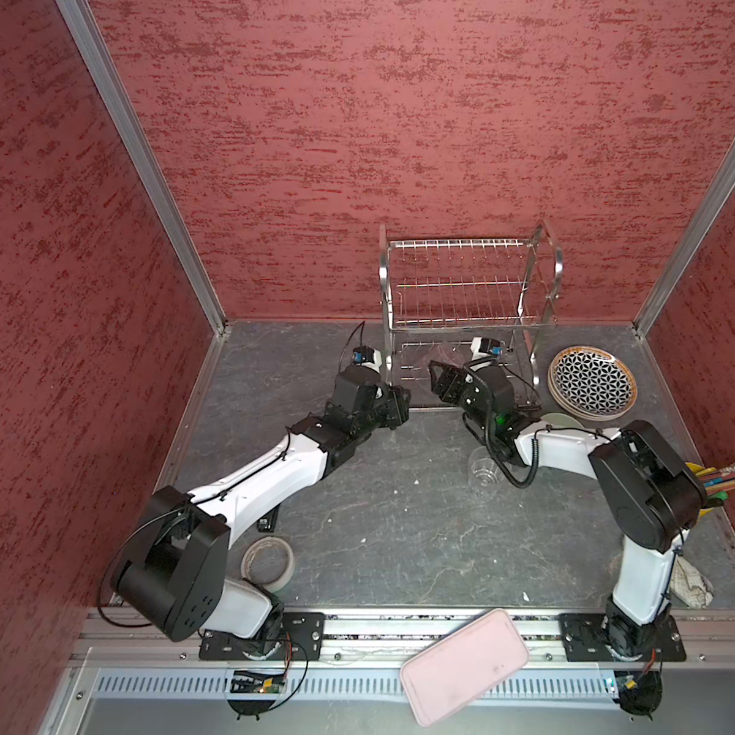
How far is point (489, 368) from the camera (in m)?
0.769
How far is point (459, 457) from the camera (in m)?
0.981
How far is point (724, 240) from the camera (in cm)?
96.0
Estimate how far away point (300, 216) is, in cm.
101.6
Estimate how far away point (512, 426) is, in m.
0.750
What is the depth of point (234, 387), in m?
1.089
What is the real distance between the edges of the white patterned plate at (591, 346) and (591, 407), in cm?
16.2
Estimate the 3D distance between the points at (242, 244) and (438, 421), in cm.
63.5
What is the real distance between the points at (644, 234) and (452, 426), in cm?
64.5
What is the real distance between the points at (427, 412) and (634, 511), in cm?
58.4
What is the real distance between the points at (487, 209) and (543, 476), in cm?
60.0
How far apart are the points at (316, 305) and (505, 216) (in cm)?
55.5
